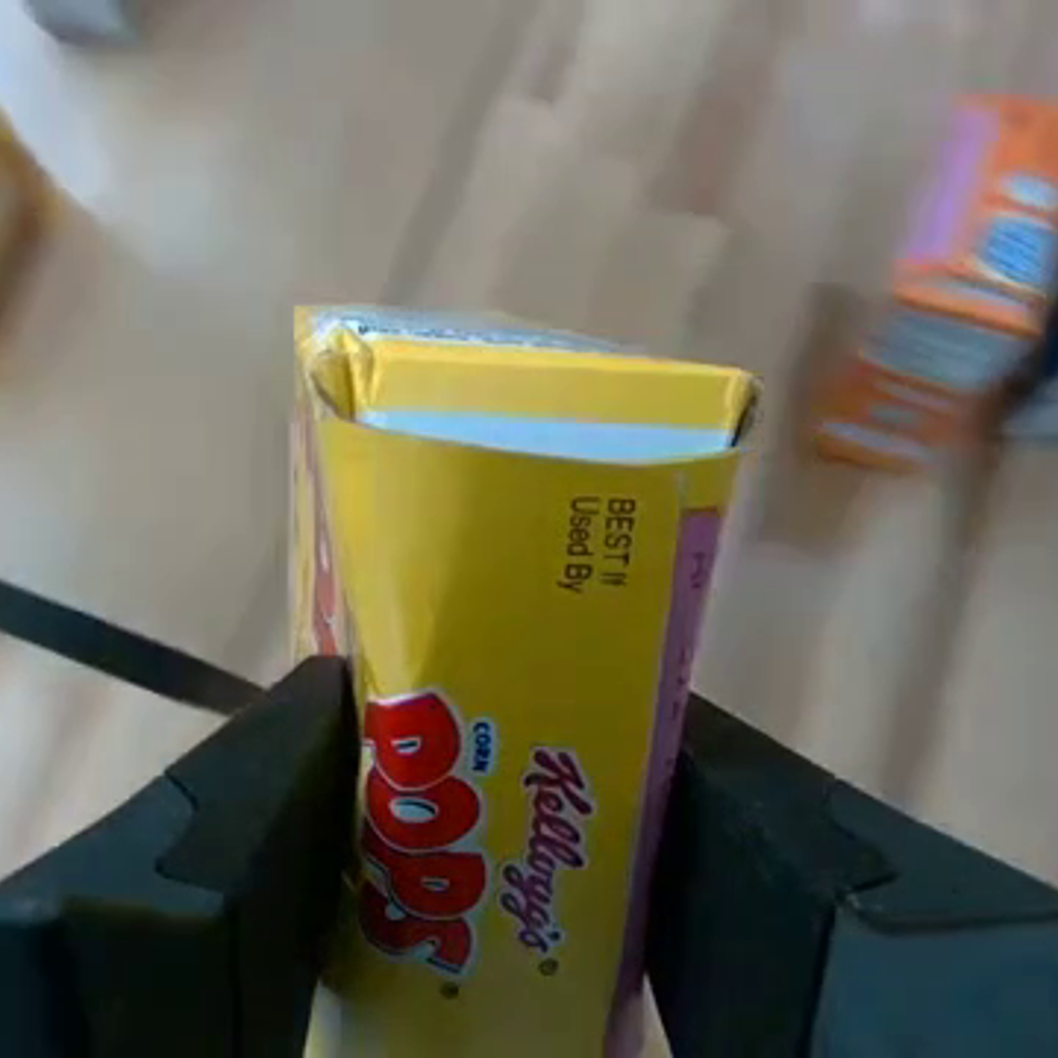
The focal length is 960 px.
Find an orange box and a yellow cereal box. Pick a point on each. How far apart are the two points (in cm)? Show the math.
Orange box: pixel (980, 268), depth ≈ 26.2 cm
Yellow cereal box: pixel (515, 454), depth ≈ 7.0 cm
Offset across the image ≈ 16.8 cm
Depth offset = 26.2 − 7.0 = 19.2 cm
Straight-line distance = √(offset across the image² + depth offset²) = √(16.8² + 19.2²) = 25.5 cm
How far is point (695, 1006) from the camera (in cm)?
7.8
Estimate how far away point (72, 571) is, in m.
0.263
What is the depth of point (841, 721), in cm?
35.1
